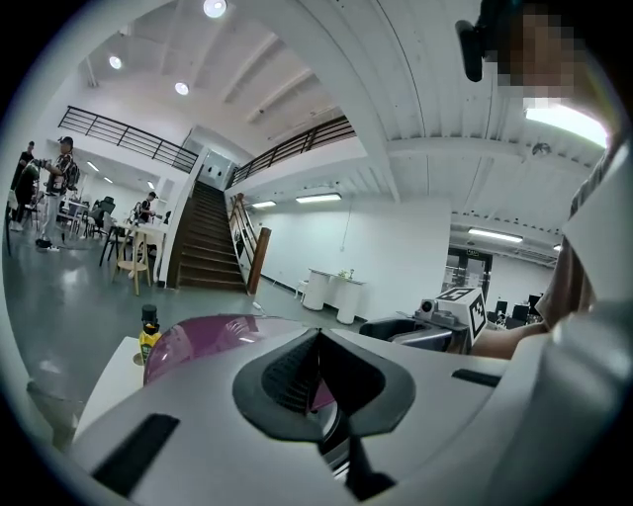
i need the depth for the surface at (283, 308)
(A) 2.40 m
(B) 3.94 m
(A) 2.40 m
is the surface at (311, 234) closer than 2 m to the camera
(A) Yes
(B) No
(B) No
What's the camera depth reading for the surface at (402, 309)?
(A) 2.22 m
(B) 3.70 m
(A) 2.22 m
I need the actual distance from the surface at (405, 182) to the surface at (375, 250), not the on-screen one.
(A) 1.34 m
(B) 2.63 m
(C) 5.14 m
(A) 1.34 m
